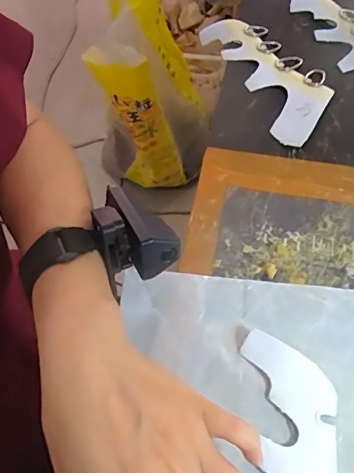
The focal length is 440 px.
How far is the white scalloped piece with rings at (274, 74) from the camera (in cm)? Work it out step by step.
Edge pixels: (214, 22), (306, 141)
Physical span ~ 16.4 cm
Span in pixels = sqrt((306 - 214)**2 + (141 - 22)**2) = 150 px
Depth = focal length * physical span / span in pixels = 440 * 16.4 / 150 = 48.1 cm
